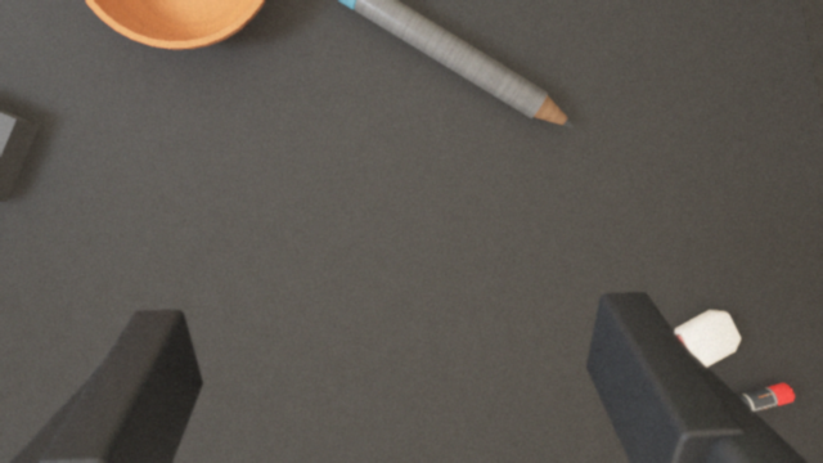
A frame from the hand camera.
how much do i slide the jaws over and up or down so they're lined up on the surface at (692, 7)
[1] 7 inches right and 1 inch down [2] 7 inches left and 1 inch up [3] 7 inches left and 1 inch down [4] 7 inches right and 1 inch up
[4] 7 inches right and 1 inch up
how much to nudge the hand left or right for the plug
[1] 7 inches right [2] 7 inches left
[1] 7 inches right
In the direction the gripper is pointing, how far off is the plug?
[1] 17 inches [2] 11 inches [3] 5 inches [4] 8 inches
[3] 5 inches
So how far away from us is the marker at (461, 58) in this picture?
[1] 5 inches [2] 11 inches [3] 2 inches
[2] 11 inches
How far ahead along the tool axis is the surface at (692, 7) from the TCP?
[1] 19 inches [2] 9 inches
[2] 9 inches
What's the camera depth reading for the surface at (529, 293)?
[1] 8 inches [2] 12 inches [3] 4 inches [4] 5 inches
[2] 12 inches
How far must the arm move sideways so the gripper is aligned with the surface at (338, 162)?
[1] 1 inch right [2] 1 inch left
[2] 1 inch left
